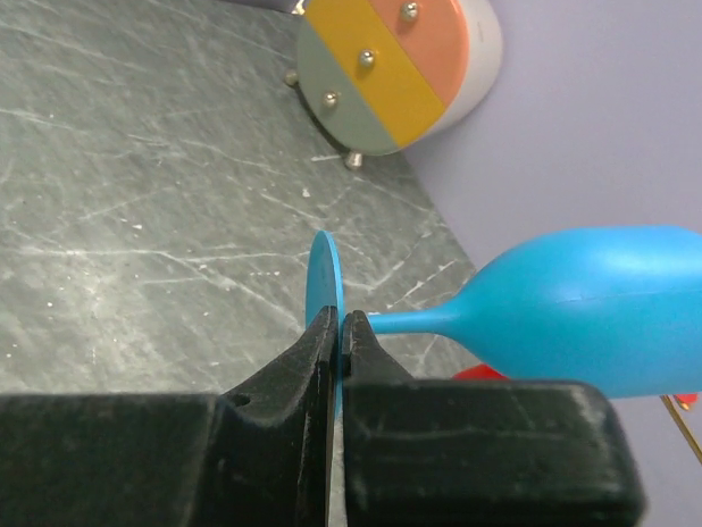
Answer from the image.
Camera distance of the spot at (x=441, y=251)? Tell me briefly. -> Estimated at 28.3 in.
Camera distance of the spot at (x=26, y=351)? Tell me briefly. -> Estimated at 12.4 in.
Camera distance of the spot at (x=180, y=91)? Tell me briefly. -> Estimated at 20.4 in.
